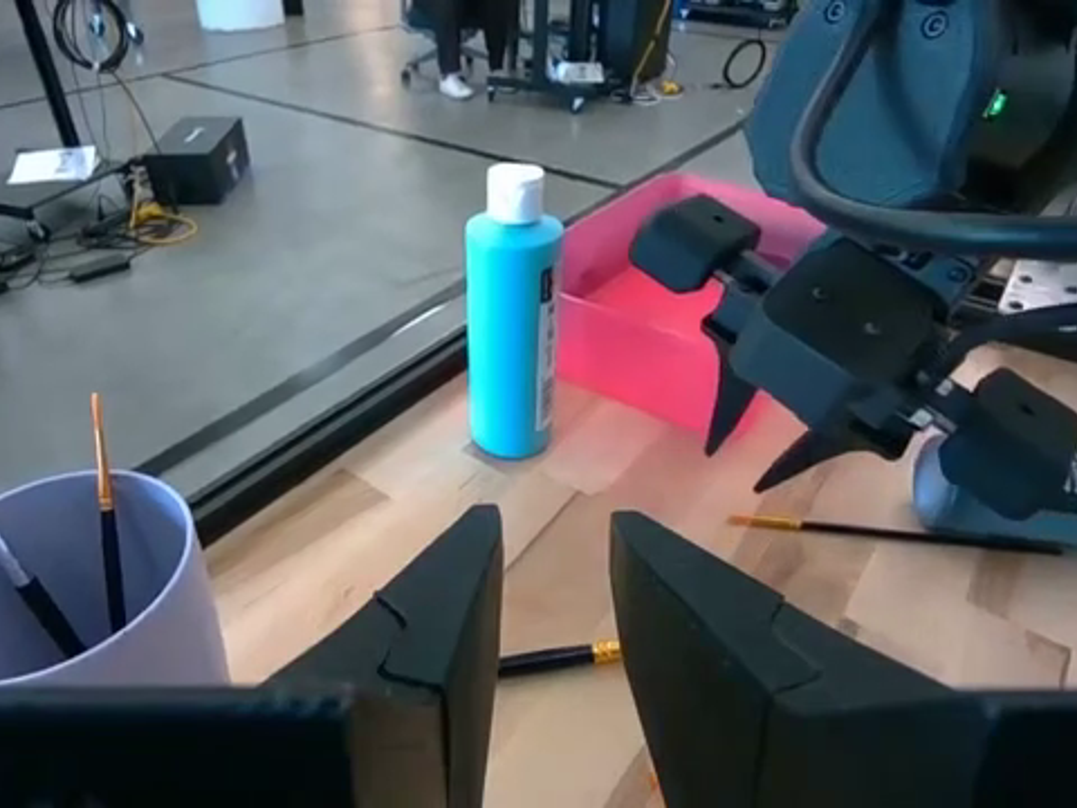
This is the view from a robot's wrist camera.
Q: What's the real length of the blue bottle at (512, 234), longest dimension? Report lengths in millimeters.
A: ~165mm
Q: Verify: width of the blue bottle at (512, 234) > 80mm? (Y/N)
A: N
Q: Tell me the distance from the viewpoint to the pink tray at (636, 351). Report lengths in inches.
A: ~17.3in
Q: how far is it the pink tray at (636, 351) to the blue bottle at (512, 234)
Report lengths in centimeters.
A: ~12.5cm
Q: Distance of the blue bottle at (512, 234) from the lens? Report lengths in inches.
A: ~13.9in
